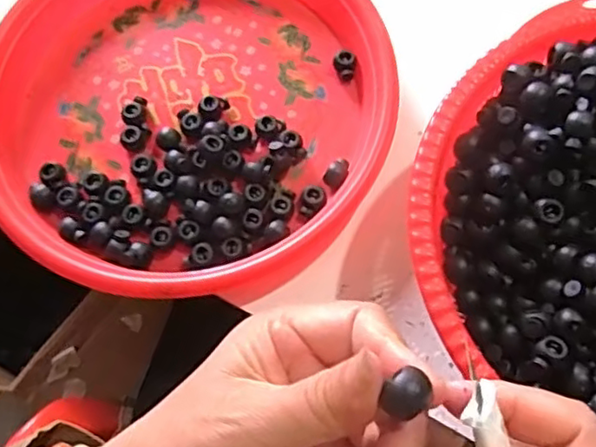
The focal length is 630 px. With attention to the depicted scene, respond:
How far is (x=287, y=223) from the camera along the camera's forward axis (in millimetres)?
372

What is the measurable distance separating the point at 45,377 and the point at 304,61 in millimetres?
393

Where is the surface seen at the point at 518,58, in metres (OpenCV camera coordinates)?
(0.110, -0.082, 0.312)

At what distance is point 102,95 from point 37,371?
0.312m

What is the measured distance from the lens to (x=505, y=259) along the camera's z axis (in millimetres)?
306

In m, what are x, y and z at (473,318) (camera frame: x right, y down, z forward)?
(0.087, 0.046, 0.309)

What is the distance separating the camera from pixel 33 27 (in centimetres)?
41.0

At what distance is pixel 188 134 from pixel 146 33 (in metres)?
0.090

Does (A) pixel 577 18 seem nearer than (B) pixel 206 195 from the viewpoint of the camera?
Yes

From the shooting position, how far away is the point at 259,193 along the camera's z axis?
0.373 m

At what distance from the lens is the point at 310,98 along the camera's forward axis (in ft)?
1.331

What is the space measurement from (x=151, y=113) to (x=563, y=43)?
0.243 m

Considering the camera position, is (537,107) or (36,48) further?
(36,48)

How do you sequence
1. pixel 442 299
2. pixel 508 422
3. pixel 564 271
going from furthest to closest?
pixel 564 271 > pixel 442 299 > pixel 508 422

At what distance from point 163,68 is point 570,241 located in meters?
0.272

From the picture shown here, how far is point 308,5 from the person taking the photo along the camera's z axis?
1.373ft

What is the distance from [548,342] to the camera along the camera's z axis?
286 millimetres

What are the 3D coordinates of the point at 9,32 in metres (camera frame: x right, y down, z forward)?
(-0.182, -0.121, 0.405)

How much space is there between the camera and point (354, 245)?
37.5 cm

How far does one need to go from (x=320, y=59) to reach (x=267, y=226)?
12.4 cm

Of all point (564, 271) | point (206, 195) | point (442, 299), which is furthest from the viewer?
point (206, 195)

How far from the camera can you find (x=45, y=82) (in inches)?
16.09
